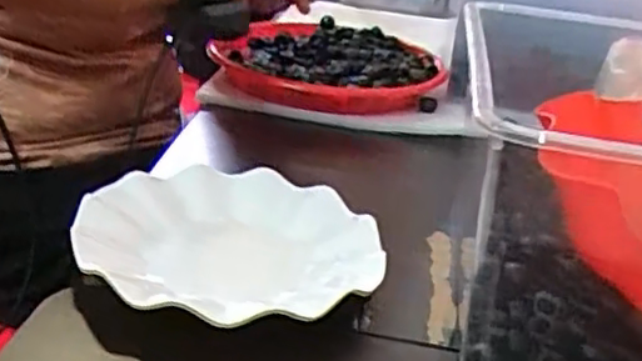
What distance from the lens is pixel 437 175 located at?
70.6 centimetres

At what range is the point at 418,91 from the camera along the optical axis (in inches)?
30.10

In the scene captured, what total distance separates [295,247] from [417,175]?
0.219m

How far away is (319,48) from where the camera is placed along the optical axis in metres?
0.854

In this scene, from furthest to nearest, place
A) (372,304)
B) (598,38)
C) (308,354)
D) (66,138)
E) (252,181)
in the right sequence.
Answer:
(66,138) > (598,38) > (252,181) > (372,304) > (308,354)

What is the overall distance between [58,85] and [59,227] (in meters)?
0.142

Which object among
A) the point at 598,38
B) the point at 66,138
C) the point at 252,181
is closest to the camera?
the point at 252,181

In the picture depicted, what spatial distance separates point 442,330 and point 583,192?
0.106 metres

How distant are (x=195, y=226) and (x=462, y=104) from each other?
35.5cm

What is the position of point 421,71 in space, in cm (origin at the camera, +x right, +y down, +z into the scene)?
(9.4, -10.3, 78.4)

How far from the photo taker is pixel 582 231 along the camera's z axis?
481mm

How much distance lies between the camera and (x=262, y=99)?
0.756 m

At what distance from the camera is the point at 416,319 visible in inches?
18.43

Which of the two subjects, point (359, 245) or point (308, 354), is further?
point (359, 245)

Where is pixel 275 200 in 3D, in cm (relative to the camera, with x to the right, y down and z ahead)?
(-3.1, 1.4, 55.9)

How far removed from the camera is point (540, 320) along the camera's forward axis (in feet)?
1.421

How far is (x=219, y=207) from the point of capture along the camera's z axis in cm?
55.2

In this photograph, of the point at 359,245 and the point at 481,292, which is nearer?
the point at 481,292

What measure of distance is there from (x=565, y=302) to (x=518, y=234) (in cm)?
7.0

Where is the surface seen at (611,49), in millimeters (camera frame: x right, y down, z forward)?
(253, -114, 735)

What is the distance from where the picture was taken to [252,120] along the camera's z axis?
76.3 centimetres

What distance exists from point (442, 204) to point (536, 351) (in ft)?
0.934

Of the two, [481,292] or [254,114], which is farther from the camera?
[254,114]
